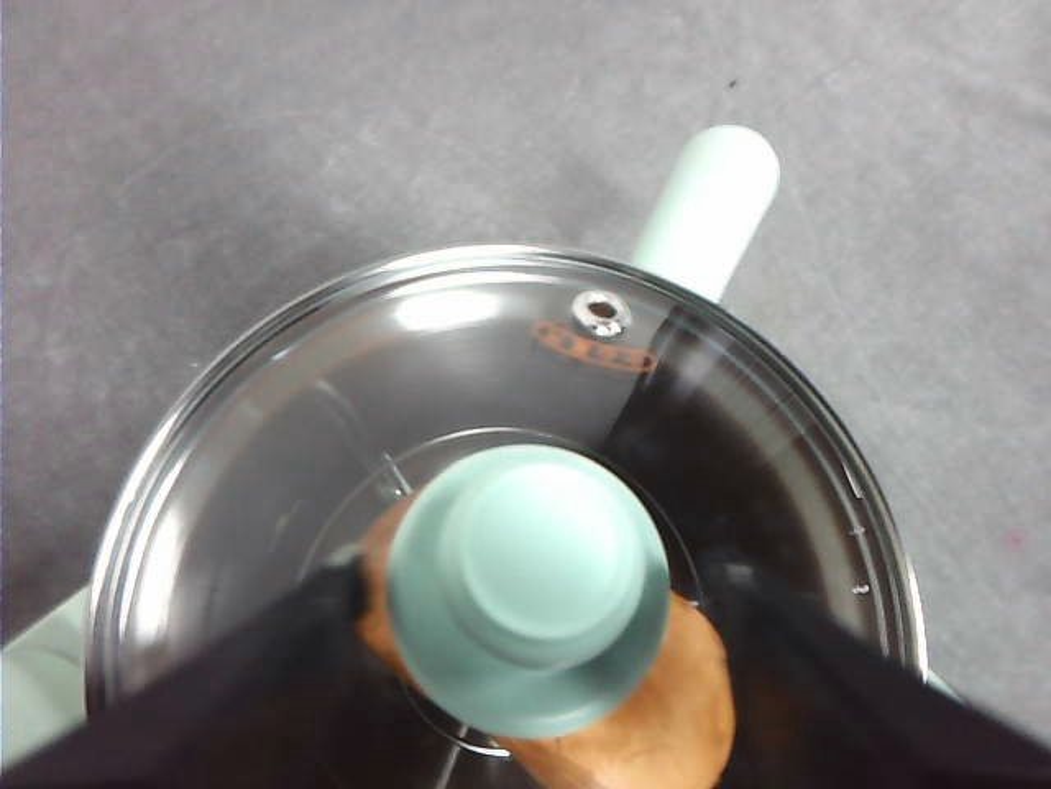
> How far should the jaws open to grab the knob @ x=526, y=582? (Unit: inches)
It's about 1.9 inches across.
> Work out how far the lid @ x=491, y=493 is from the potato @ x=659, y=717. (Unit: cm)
Close to 5.2 centimeters.
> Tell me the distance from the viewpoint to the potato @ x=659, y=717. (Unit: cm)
I'd say 12.8 centimeters.
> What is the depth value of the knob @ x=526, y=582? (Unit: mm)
It's 107 millimeters away.
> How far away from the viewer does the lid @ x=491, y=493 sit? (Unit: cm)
Approximately 11.1 centimeters.
